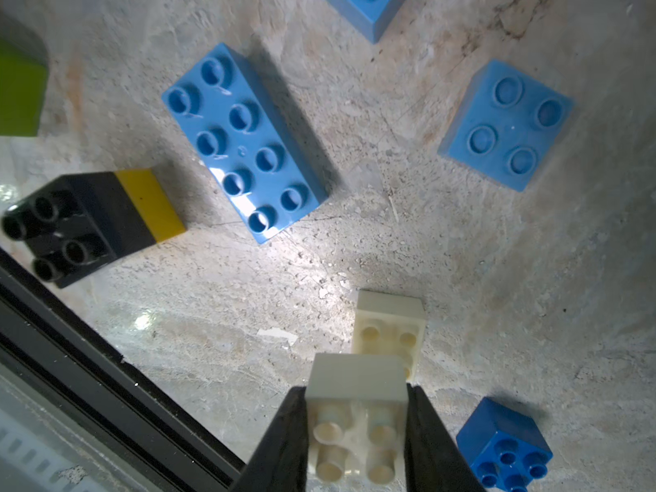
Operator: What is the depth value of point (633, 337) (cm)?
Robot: 12.7 cm
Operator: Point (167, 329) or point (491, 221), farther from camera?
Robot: point (167, 329)
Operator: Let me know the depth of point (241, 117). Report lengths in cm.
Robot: 10.5 cm
